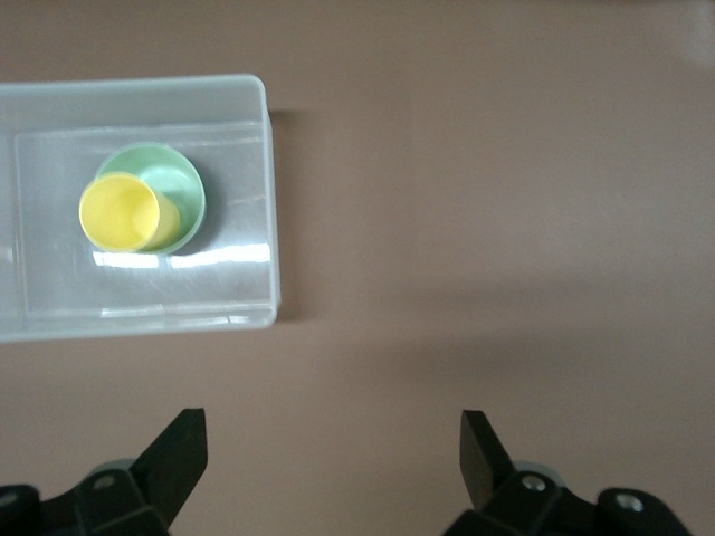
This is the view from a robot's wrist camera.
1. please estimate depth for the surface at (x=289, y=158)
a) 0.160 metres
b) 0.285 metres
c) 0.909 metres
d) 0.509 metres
d) 0.509 metres
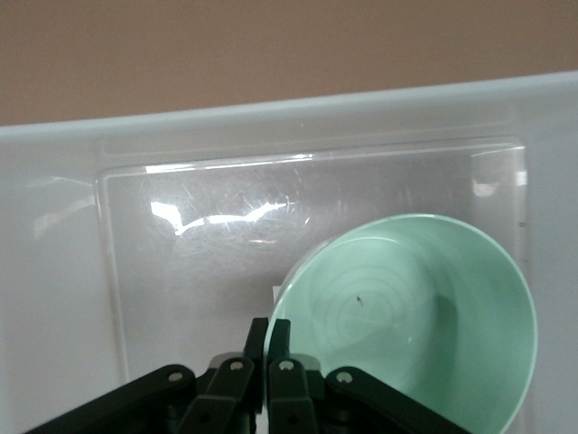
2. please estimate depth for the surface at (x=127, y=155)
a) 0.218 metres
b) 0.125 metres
a) 0.218 metres
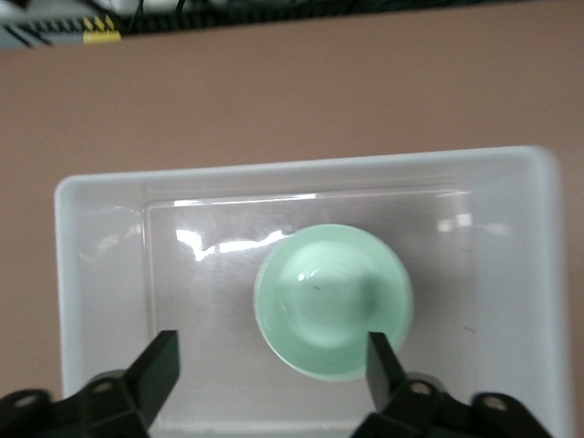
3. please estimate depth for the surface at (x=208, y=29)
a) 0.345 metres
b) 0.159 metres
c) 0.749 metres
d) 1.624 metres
a) 0.345 metres
